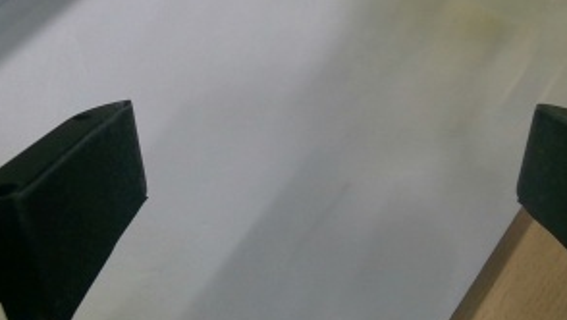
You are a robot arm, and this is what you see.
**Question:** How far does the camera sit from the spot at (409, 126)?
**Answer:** 140 mm from the camera.

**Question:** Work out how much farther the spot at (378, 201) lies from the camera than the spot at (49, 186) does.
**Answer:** 61 mm.

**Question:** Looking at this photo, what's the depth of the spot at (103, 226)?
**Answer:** Close to 86 mm.

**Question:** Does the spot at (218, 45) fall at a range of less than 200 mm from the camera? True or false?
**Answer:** True

